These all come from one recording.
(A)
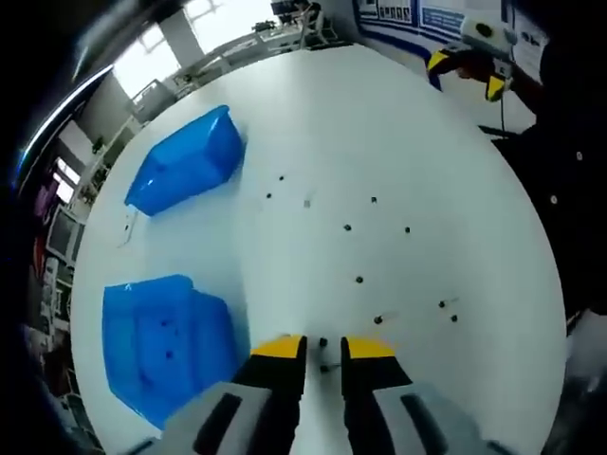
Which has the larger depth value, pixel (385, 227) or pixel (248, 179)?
That's pixel (248, 179).

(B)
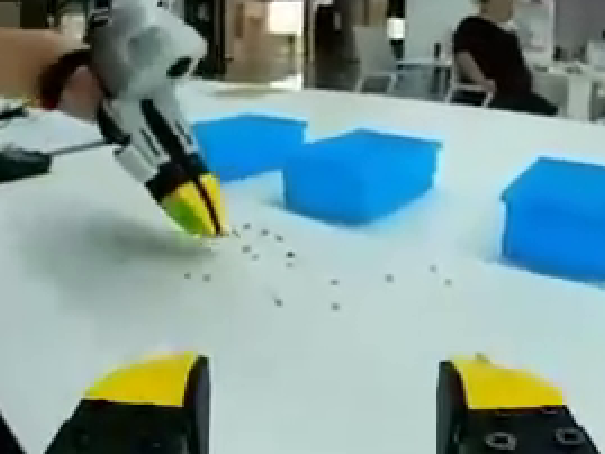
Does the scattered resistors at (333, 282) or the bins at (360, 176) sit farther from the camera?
Probably the bins.

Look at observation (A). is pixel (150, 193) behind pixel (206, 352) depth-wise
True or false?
true

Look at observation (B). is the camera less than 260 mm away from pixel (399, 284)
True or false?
false

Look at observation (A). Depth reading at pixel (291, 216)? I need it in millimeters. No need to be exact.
Around 167 mm.

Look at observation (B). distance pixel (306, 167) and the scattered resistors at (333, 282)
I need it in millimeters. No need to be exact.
Around 158 mm.

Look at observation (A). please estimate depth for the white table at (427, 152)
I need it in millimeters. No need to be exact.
Looks like 173 mm.

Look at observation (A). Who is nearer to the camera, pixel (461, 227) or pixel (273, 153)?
It looks like pixel (461, 227) is nearer.

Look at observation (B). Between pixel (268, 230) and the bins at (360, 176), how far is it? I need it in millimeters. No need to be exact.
They're about 98 mm apart.

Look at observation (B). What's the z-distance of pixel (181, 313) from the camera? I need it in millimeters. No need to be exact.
Around 306 mm.

